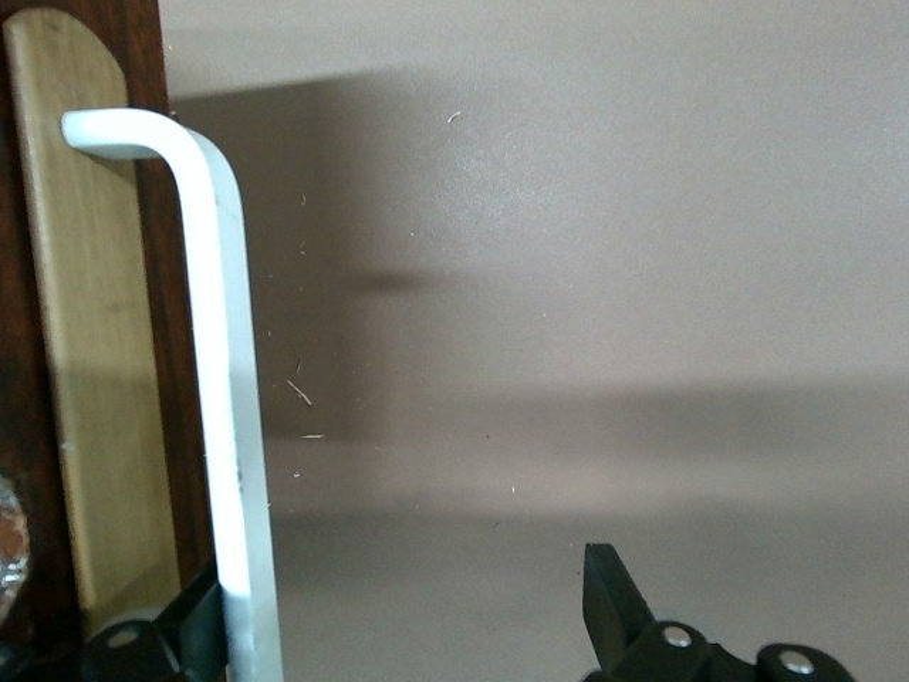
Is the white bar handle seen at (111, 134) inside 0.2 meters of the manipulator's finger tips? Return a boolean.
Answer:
True
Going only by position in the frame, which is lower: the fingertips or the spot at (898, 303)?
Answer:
The fingertips
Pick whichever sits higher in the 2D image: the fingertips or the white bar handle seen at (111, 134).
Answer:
The white bar handle seen at (111, 134)
